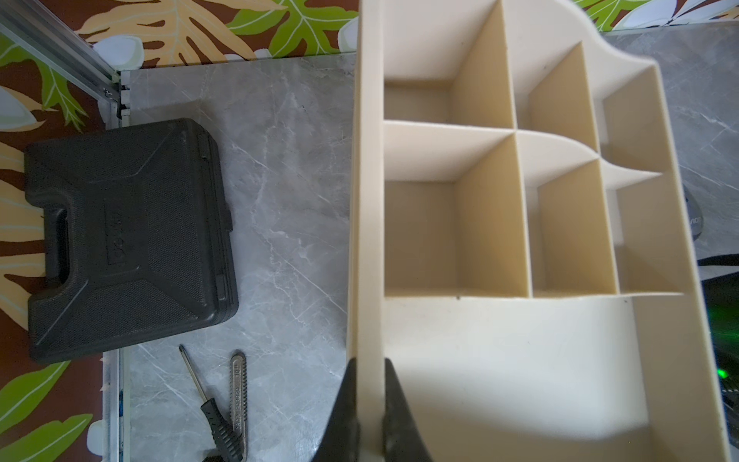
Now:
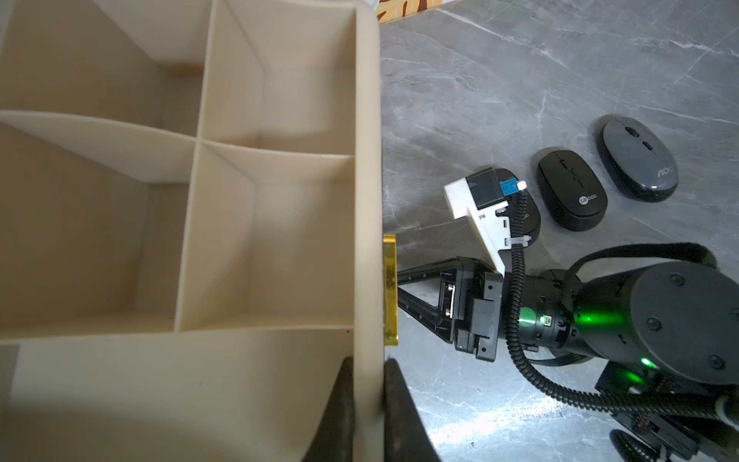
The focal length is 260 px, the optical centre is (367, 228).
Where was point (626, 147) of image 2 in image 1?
hidden
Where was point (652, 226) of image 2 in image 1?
hidden
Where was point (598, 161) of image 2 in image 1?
hidden
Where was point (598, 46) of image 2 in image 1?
hidden
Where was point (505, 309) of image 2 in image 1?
hidden
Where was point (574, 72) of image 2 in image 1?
hidden
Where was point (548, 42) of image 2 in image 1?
hidden
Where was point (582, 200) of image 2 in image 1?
hidden
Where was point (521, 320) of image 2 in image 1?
hidden
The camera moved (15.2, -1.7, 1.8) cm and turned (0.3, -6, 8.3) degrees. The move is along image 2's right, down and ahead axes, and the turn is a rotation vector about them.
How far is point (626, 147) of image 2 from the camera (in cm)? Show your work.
Same point in image 1: hidden, so can't triangulate
Estimated depth ≈ 31.7 cm
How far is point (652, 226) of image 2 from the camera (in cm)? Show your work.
Same point in image 1: hidden, so can't triangulate
Estimated depth ≈ 32.5 cm
